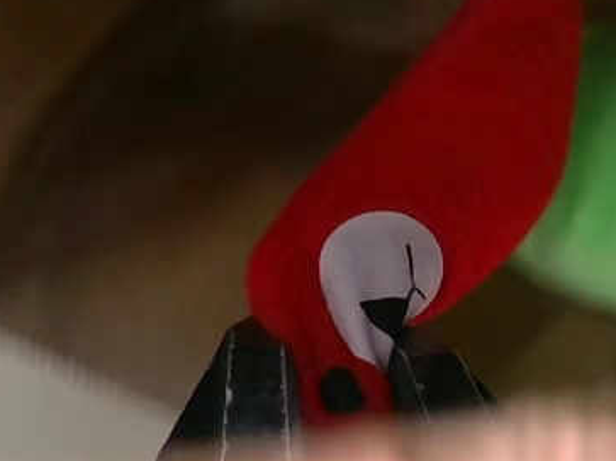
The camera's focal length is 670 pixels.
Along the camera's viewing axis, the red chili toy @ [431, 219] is 9 centimetres out.
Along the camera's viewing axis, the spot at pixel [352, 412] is 7 centimetres out.
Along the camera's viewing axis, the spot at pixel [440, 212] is 9 centimetres out.
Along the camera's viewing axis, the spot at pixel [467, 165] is 10 centimetres out.
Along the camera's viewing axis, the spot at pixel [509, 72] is 11 centimetres out.
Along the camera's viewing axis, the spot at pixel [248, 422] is 7 centimetres out.
